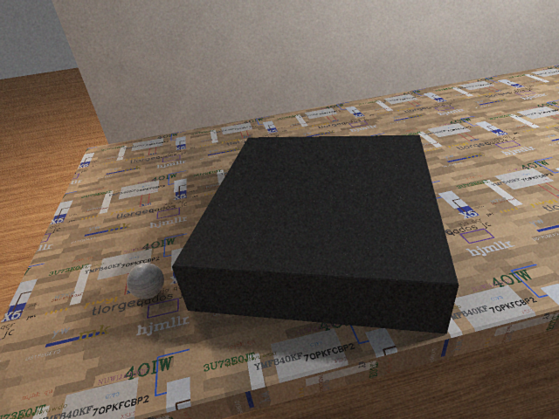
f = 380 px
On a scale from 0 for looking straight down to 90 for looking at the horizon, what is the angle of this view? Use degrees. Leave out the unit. 55
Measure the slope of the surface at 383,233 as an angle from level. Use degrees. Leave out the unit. 0
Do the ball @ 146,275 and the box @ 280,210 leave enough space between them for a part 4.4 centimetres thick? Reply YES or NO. NO
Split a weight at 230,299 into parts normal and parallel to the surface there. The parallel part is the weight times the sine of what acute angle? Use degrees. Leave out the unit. 90
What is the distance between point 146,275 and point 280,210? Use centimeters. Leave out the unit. 13.0
